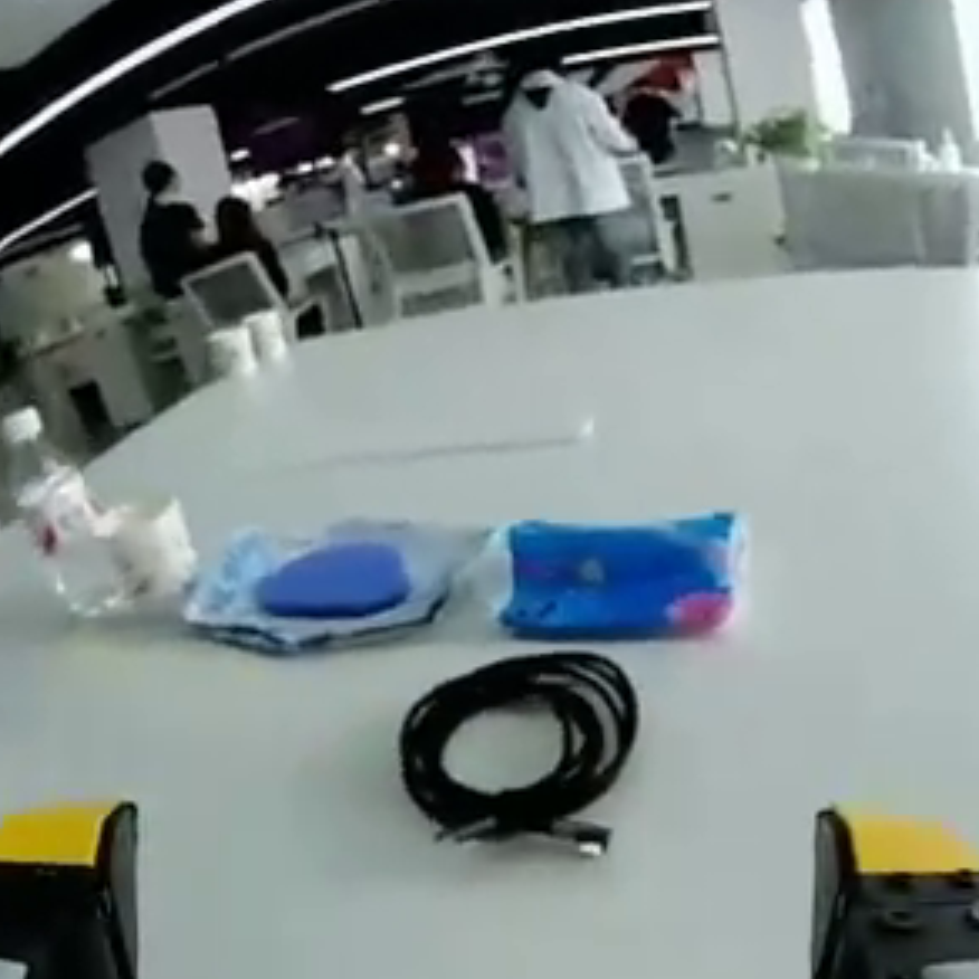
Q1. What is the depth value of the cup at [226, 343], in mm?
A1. 1170

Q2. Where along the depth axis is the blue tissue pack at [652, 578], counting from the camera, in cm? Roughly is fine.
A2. 40

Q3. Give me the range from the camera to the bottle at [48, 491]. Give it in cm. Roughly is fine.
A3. 48

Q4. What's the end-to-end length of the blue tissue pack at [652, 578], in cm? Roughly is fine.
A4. 13

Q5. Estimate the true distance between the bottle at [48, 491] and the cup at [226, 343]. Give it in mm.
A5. 749

